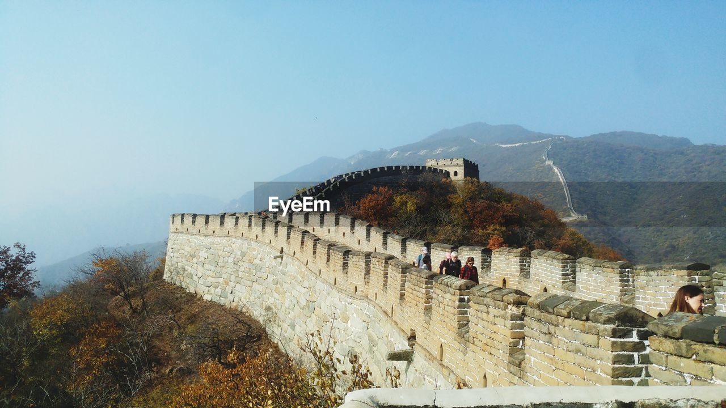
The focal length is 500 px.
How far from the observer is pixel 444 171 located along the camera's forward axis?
1907 inches

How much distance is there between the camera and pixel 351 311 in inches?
353

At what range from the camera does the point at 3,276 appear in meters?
28.0

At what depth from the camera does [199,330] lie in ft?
50.9

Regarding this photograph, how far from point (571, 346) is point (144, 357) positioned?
50.2ft

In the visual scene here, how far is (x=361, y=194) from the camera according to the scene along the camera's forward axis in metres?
32.3

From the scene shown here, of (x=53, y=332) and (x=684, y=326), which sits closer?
(x=684, y=326)

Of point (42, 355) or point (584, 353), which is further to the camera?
point (42, 355)

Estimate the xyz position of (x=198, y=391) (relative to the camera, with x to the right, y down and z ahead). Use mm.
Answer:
(-3126, 3579, 9531)

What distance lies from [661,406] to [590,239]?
42.8 meters

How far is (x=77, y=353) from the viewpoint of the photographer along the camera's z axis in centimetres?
1595

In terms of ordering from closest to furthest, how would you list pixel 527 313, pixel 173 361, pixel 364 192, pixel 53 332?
pixel 527 313
pixel 173 361
pixel 53 332
pixel 364 192

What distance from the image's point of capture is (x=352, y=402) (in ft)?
7.28

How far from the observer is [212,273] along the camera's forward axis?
67.8ft

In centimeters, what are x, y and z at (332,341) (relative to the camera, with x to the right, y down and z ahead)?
(-59, 270, 978)

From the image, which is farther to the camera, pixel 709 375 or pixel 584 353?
pixel 584 353

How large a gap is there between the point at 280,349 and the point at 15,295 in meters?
22.0

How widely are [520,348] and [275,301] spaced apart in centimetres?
1187

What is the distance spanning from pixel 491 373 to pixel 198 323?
15264 millimetres

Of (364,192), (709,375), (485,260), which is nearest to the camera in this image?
(709,375)

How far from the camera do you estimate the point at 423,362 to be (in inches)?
219

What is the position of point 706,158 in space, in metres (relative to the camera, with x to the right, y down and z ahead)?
(44.63, -5.93, 65.06)

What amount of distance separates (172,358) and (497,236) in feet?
54.2
